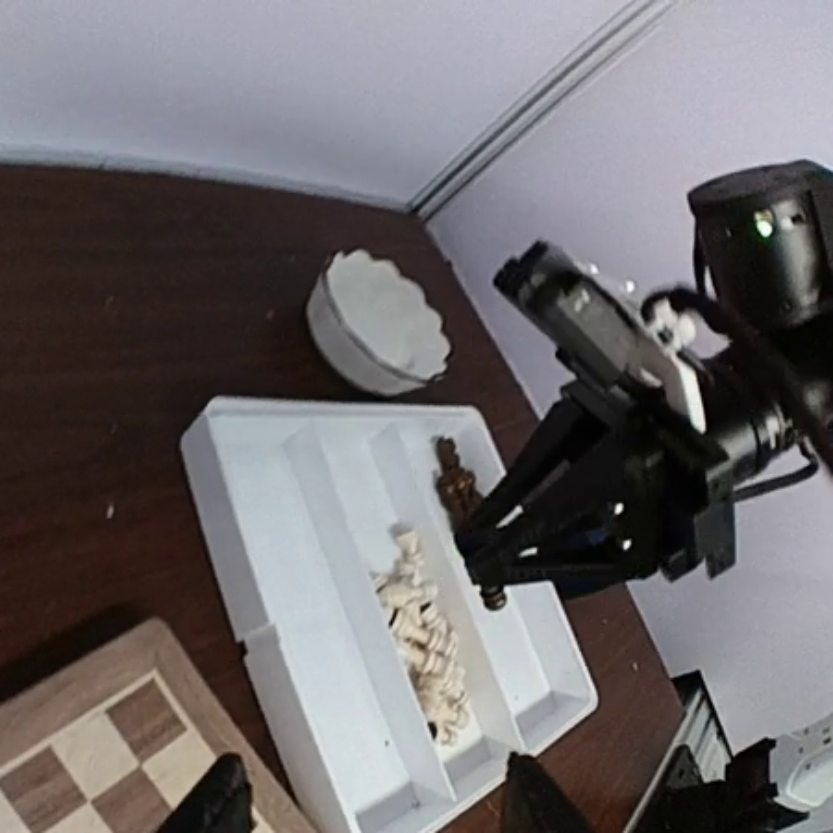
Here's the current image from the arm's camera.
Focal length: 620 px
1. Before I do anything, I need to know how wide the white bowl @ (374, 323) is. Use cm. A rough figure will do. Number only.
12
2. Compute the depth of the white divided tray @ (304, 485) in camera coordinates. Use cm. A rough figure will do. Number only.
41
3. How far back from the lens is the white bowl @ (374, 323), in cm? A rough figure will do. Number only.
51
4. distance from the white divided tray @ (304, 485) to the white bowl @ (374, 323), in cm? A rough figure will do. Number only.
17
